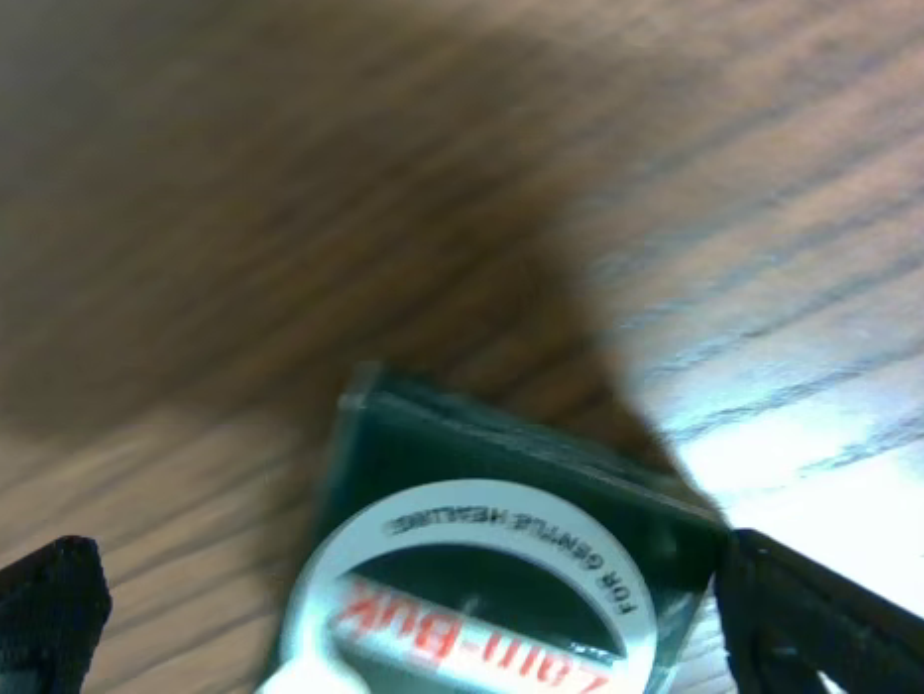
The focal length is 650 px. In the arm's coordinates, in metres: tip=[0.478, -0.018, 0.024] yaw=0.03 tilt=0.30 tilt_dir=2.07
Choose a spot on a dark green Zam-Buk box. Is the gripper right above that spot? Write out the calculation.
Dark green Zam-Buk box: at (506, 574)
Going straight down, the gripper lands at: (393, 551)
Offset right in the picture ≈ 0.017 m
Offset up in the picture ≈ -0.003 m
Picture right, in the arm's axes = (cos(yaw), sin(yaw)) = (cos(0.03), sin(0.03)) = (1.000, 0.030)
Picture up, in the arm's axes = (-sin(yaw), cos(yaw)) = (-0.030, 1.000)
Move = offset right × picture right + offset up × picture up = 0.017 × (1.000, 0.030) + (-0.003) × (-0.030, 1.000) = (0.017, -0.002) m
Goal = tip + move = (0.478, -0.018) + (0.017, -0.002) = (0.495, -0.020) m
Length of the move = √(0.017² + (-0.002)²) = 0.017 m
Lined up (within 0.02 m)? 0.017 < 0.02, so yes
